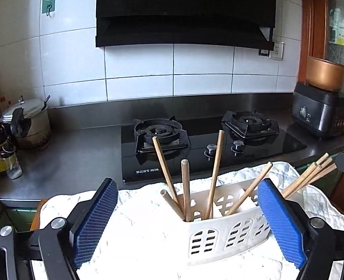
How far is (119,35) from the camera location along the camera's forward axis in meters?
0.78

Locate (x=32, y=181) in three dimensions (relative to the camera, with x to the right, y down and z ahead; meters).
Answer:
(-0.480, 0.147, 0.573)

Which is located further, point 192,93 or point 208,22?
point 192,93

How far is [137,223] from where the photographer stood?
0.43m

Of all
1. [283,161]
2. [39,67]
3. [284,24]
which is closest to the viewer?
[283,161]

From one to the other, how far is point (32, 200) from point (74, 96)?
22.63 inches

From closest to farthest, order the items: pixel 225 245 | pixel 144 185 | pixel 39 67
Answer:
pixel 225 245 < pixel 144 185 < pixel 39 67

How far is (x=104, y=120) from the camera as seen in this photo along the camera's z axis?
3.189ft

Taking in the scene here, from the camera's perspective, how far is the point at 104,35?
761 mm

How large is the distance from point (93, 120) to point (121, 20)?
491 mm

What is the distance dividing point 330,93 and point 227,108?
0.57m

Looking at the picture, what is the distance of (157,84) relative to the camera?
3.226ft

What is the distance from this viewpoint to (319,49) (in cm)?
93.4

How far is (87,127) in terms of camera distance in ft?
3.16

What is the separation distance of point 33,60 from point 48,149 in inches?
17.63

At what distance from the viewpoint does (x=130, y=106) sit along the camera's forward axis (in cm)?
97.6

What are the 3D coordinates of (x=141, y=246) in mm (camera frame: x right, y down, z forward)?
(-65, 216, 374)

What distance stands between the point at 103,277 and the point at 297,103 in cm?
107.6

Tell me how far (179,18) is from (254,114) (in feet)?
1.95

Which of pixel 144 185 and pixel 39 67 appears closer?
pixel 144 185

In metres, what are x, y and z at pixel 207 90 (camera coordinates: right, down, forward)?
(0.189, -0.260, 1.057)

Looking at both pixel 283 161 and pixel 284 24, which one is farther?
pixel 284 24

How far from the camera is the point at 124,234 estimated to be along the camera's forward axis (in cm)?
39.9
